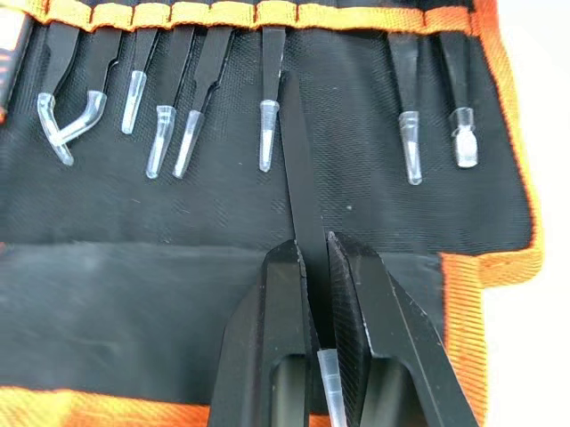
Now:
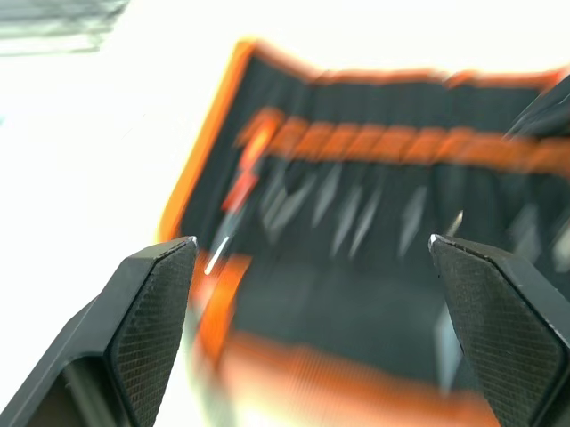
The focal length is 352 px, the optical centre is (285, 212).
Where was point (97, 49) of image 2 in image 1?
out of view
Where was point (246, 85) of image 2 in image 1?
out of view
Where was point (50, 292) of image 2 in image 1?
out of view
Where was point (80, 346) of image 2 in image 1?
on the gripper
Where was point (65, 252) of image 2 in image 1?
out of view
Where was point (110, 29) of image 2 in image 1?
out of view
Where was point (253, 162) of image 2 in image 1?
out of view
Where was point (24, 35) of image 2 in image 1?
out of view
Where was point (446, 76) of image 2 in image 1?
out of view
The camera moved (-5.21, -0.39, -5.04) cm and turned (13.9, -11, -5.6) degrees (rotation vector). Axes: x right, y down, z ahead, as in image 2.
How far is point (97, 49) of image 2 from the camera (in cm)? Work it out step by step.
Same point in image 1: out of view, so can't triangulate
Estimated depth ≈ 30.4 cm
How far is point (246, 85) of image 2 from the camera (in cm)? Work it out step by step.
Same point in image 1: out of view, so can't triangulate
Estimated depth ≈ 23.4 cm
